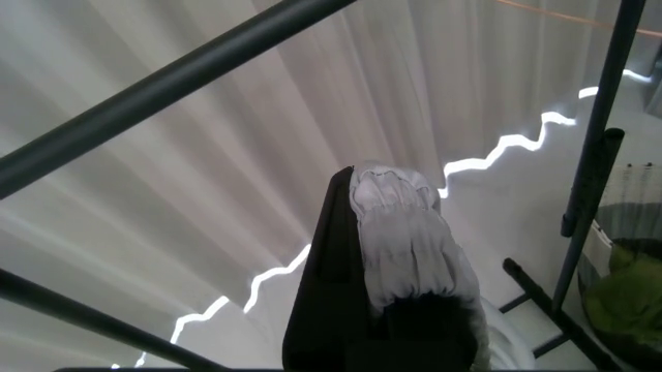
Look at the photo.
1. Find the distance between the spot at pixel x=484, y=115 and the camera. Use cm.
The depth is 129.9 cm.
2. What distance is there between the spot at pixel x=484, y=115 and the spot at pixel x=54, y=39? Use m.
Around 1.333 m, point to point.
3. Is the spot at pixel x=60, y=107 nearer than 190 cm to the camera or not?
yes
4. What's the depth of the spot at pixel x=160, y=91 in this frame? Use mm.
That's 241 mm.
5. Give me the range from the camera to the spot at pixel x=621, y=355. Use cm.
Approximately 88.4 cm.
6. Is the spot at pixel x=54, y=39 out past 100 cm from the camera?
no
